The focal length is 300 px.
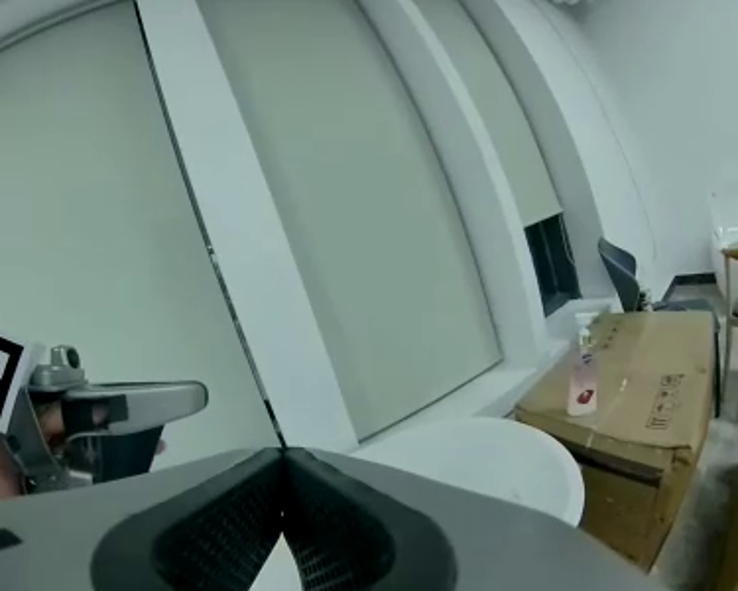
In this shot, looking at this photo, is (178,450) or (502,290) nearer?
(178,450)

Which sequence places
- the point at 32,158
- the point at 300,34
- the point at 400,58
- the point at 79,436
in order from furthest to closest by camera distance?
the point at 400,58, the point at 300,34, the point at 32,158, the point at 79,436

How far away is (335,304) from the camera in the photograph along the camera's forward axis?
1055mm

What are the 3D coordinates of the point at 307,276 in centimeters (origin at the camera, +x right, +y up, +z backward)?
(-20.8, 6.6, -101.5)

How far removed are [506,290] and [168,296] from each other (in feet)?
4.256

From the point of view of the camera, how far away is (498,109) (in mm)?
1536

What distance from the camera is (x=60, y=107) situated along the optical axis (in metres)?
0.605

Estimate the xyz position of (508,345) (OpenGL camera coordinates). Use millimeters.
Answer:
(632, -217, -1337)

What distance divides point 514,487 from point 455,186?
3.706 feet

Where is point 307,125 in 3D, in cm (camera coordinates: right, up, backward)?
(-20.3, 65.3, -103.8)

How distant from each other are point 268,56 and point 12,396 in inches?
54.42

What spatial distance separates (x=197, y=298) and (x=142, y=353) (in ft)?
0.849

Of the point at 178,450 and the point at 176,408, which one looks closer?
the point at 176,408

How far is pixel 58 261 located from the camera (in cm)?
61.7

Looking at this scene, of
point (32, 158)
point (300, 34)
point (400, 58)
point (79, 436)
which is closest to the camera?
point (79, 436)

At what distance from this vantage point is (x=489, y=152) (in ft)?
3.795

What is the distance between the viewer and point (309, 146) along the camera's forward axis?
1.037 metres

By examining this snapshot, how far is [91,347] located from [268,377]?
0.603 metres

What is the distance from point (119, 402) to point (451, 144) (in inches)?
54.65

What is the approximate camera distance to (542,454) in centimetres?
70.2

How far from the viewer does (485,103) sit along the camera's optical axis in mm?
1488

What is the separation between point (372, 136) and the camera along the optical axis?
115.6 cm

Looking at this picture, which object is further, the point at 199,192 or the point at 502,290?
the point at 502,290
